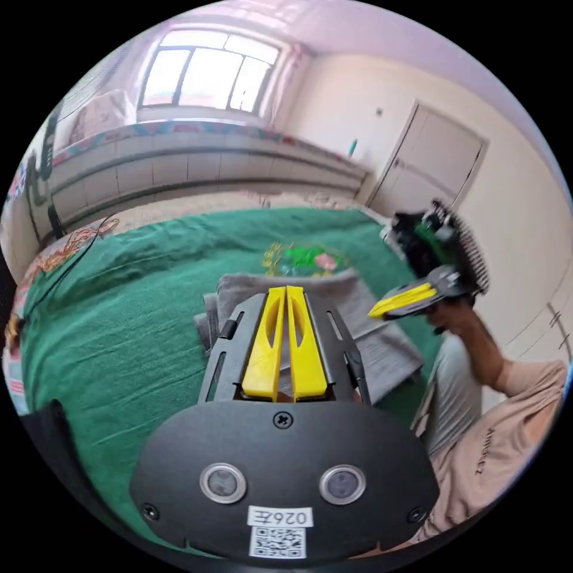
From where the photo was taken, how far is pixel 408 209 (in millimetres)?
2056

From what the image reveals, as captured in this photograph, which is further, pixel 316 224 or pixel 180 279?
pixel 316 224

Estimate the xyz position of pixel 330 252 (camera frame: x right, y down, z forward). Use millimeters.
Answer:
(162, -148, 619)

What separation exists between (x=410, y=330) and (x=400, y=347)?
0.157 meters

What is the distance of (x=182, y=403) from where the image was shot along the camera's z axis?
0.675 feet

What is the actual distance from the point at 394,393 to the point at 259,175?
1842 mm

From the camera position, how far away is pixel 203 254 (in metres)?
0.446

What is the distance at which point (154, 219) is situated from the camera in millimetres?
496

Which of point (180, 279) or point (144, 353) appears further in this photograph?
point (180, 279)

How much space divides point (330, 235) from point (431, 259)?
0.525m

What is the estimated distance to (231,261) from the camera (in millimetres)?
457

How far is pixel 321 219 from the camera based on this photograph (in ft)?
2.610

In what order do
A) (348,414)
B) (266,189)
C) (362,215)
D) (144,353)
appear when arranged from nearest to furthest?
(348,414)
(144,353)
(362,215)
(266,189)

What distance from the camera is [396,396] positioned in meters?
0.304

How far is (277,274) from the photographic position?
468 mm

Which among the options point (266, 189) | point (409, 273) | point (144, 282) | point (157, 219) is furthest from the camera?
point (266, 189)

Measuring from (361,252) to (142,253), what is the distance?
814mm

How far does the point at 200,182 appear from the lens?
3.725ft

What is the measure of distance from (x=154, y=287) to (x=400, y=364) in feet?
2.038

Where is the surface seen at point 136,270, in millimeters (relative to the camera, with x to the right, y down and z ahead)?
(-409, -59, 344)

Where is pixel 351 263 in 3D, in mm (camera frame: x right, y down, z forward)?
(242, -107, 609)

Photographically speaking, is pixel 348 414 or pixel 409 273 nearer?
pixel 348 414

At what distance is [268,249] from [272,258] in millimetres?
48
